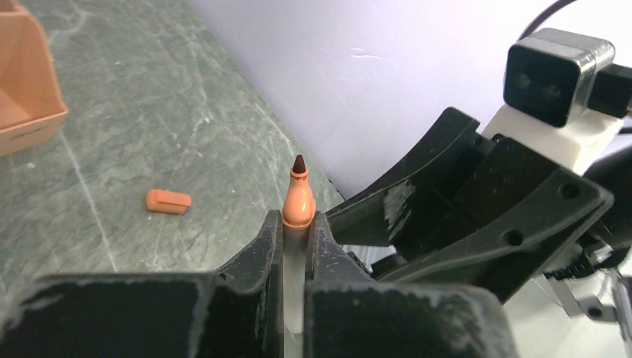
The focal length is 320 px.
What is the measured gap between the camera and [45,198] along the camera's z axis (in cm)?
27.3

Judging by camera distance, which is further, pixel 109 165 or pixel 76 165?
pixel 109 165

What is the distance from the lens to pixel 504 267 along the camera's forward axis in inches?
6.46

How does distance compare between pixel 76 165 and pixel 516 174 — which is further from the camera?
pixel 76 165

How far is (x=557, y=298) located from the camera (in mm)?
717

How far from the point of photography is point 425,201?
0.211 metres

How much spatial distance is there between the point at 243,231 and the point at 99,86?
244 mm

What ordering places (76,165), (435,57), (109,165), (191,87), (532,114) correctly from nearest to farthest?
(532,114) → (76,165) → (109,165) → (191,87) → (435,57)

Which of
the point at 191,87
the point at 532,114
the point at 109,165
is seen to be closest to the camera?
the point at 532,114

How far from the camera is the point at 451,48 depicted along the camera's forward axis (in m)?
0.584

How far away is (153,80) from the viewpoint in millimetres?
445

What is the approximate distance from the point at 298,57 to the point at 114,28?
0.335 meters

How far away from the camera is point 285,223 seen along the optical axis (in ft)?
0.418

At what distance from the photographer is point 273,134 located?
0.620m

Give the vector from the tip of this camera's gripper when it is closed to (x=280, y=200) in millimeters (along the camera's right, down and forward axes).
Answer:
(-51, 14, 381)

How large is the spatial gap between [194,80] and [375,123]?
1.192ft

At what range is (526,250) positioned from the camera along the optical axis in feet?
0.519

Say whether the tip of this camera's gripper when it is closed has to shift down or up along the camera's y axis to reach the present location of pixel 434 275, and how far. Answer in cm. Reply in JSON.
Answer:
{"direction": "down", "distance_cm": 2.6}

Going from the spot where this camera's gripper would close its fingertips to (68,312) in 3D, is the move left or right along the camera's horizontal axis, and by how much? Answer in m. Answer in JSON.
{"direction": "left", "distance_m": 0.019}

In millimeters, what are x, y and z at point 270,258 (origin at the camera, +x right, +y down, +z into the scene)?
(-12, 22, 90)

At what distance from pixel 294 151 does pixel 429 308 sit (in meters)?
0.625

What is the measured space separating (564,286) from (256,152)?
2.401 ft

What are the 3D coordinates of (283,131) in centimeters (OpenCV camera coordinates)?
(-6.5, -10.1, 65.9)

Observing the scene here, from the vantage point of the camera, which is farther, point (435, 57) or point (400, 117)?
point (400, 117)

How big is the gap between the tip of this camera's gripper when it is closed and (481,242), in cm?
8.4

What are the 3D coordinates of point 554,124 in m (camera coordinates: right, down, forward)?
(0.136, -0.032, 0.181)

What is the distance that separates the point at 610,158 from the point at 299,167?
0.213 metres
